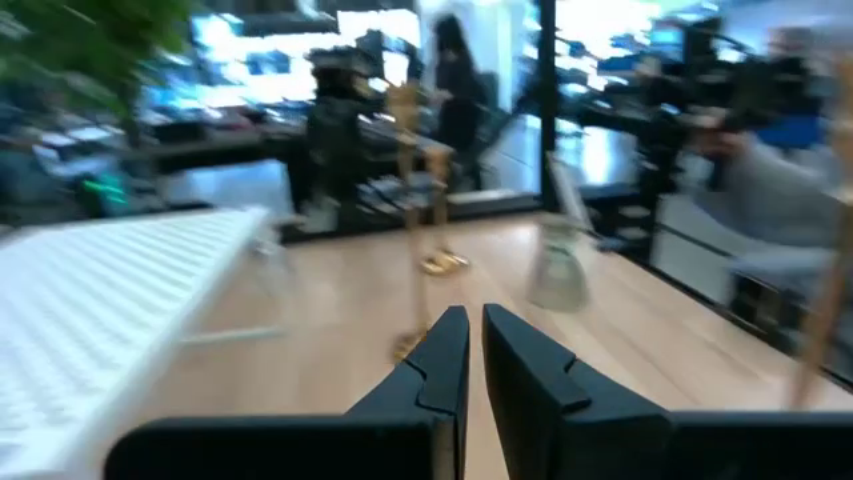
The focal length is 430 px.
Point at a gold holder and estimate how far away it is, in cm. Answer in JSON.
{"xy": [443, 264], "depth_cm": 58.3}
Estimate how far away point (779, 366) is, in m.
0.354
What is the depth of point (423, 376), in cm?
6.8
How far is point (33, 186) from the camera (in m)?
3.506
